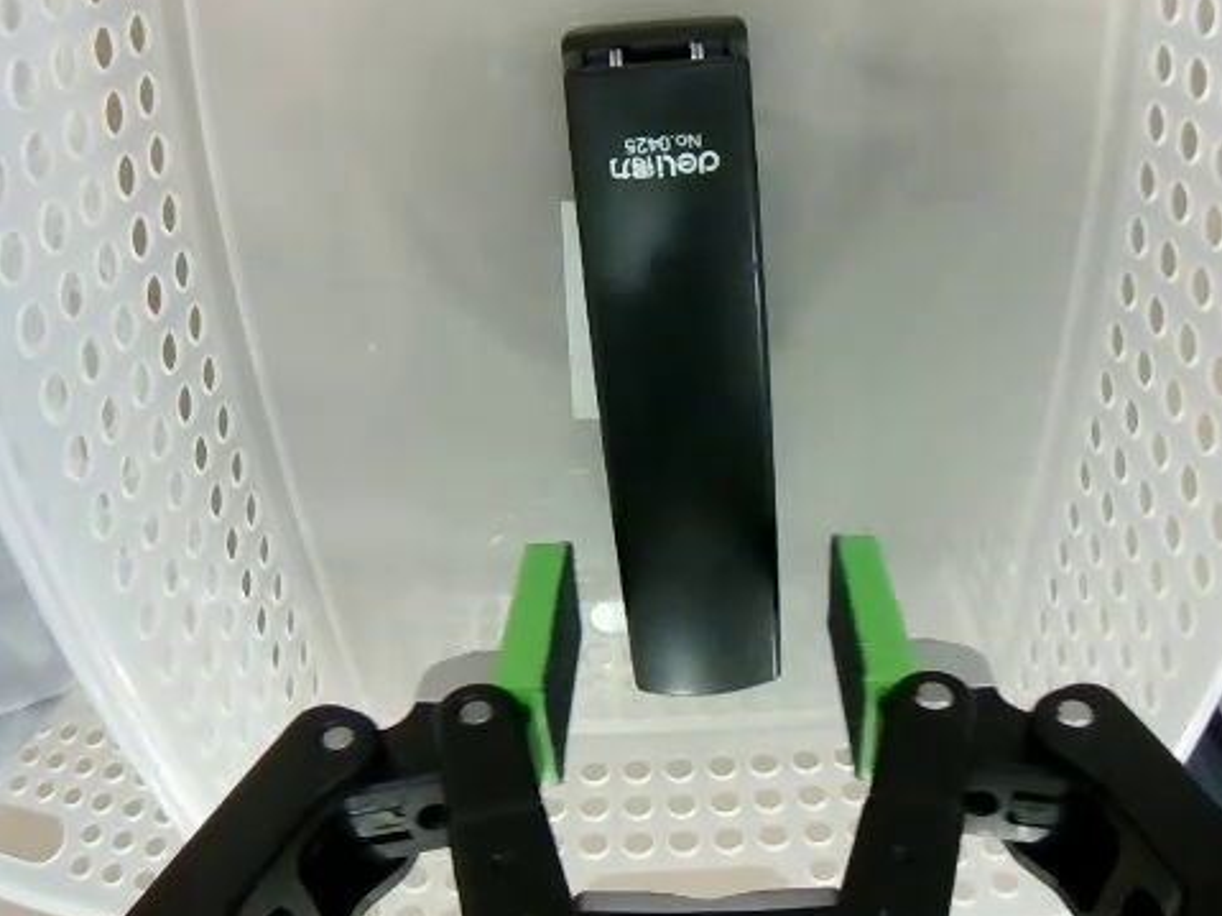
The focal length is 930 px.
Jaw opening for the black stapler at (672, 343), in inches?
The estimated width of the black stapler at (672, 343) is 1.1 in.
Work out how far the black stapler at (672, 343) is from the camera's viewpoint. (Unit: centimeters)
The distance between the lens and the black stapler at (672, 343) is 14.1 cm.
